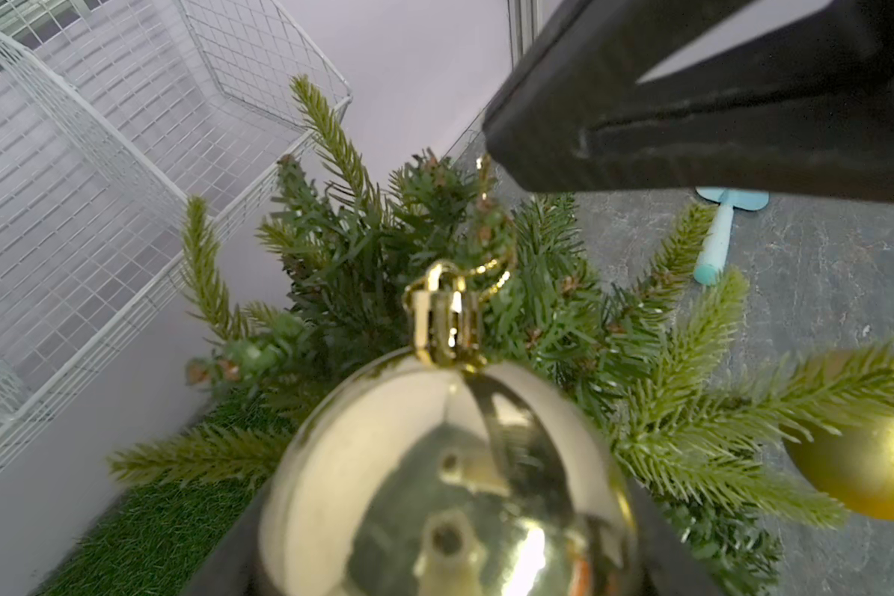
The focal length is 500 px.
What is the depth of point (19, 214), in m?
0.342
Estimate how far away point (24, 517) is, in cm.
40.6
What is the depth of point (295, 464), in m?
0.073
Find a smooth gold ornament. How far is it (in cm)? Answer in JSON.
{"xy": [448, 546], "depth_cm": 6.1}
